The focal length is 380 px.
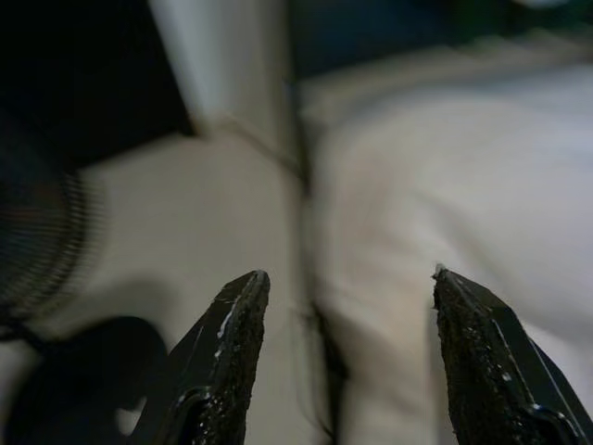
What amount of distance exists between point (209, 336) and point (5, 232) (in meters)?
0.477

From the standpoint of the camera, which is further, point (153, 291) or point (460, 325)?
point (153, 291)

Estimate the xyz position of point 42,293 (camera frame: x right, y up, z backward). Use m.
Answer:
(-0.320, -0.089, -0.466)

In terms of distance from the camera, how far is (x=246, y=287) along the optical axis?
0.317 ft

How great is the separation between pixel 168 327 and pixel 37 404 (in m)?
0.295

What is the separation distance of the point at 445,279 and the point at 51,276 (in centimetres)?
50.7

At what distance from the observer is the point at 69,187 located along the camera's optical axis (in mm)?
463

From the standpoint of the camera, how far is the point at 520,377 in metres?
0.070

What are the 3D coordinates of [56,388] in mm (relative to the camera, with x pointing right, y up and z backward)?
(-503, -344, -774)

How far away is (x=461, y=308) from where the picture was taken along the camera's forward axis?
0.300ft

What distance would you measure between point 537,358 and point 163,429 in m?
0.071

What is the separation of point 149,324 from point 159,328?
24 mm

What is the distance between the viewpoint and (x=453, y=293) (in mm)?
98

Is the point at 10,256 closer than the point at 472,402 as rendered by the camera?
No

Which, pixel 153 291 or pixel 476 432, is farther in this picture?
pixel 153 291

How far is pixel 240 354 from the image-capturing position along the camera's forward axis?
0.086 metres

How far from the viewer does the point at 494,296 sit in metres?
0.090

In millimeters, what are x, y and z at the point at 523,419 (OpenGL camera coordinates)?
(39, -34, -66)

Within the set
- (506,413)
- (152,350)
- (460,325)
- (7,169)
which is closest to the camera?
(506,413)

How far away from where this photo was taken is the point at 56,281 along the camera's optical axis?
1.549 ft

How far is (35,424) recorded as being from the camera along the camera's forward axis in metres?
0.750

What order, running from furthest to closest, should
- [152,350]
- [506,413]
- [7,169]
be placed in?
[152,350]
[7,169]
[506,413]

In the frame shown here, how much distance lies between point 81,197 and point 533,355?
20.28 inches
